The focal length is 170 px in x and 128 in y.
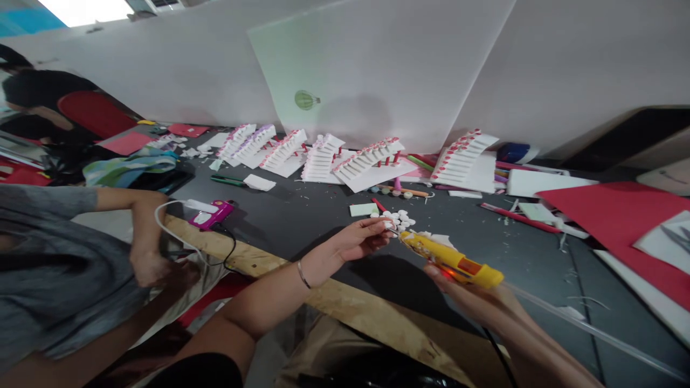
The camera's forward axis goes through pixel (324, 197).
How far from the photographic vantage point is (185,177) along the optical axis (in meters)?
0.595

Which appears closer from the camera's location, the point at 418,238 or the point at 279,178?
the point at 418,238

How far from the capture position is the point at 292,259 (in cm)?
35.4

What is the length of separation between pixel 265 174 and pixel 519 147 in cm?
67.4

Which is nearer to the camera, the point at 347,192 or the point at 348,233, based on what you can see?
the point at 348,233

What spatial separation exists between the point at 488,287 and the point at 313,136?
1.937 feet

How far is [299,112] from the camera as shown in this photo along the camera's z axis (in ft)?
1.684

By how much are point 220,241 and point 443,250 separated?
445 mm

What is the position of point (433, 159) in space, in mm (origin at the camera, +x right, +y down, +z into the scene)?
(305, -140, 472)

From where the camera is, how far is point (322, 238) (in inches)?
14.66

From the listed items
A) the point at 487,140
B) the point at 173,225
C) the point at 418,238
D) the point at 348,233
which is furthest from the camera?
the point at 173,225

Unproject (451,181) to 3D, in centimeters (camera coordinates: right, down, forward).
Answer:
(29.9, -4.8, 39.8)

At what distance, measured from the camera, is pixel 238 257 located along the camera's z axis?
37.3cm

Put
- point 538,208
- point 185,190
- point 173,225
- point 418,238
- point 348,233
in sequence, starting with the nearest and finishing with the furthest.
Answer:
1. point 418,238
2. point 348,233
3. point 538,208
4. point 173,225
5. point 185,190

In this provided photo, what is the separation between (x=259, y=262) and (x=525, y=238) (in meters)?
0.530

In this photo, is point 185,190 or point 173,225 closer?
point 173,225

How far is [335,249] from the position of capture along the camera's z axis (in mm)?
291

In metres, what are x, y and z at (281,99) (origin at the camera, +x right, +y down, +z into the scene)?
(-0.126, -0.387, 0.506)

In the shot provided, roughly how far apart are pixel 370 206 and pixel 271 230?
249 mm

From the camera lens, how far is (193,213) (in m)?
0.481

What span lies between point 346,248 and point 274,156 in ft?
1.474

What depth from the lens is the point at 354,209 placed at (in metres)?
0.406

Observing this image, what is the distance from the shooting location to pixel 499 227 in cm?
34.2
